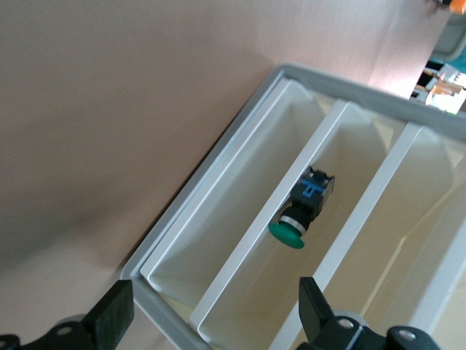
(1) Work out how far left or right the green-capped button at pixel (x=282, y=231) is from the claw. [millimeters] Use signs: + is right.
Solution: 55
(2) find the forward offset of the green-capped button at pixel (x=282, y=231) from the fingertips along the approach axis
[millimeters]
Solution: 106
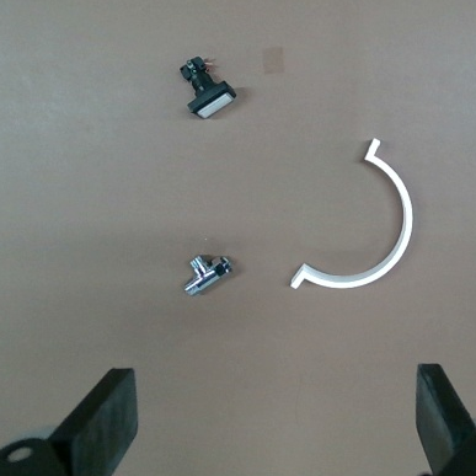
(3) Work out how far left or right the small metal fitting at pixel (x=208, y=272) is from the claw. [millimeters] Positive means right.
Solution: -107
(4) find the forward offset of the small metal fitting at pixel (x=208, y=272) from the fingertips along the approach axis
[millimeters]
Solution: 384
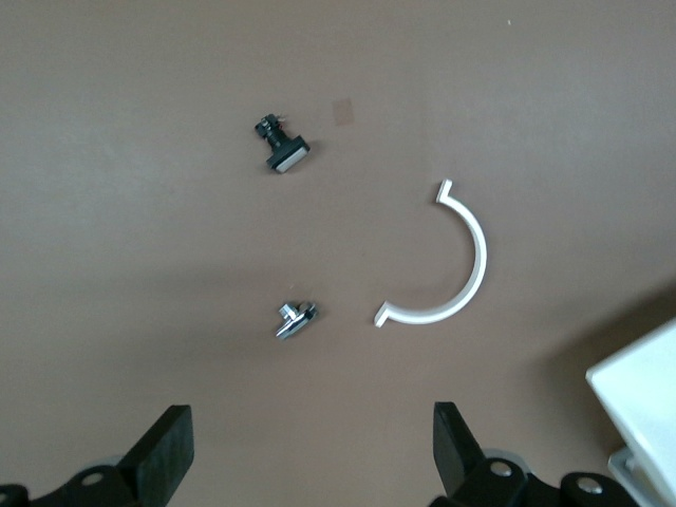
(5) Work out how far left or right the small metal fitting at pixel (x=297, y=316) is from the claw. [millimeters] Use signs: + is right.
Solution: -45
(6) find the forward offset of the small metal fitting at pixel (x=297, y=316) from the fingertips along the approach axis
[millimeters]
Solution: 343
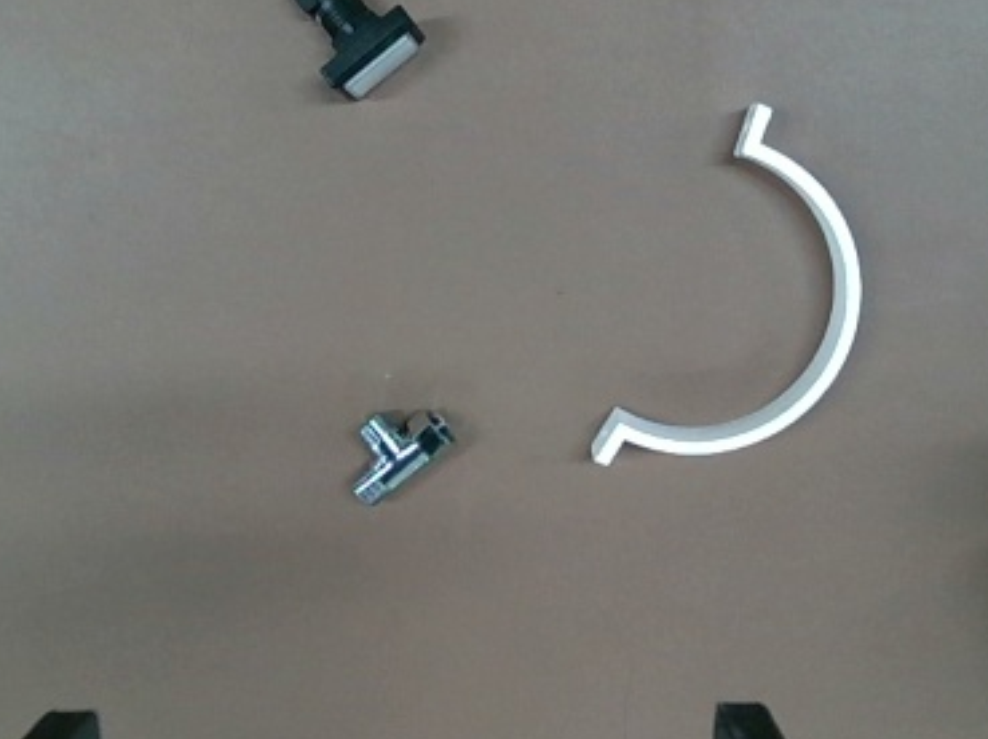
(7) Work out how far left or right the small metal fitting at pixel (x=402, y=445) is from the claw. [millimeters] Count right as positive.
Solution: -30
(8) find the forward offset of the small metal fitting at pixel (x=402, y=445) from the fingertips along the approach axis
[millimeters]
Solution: 368
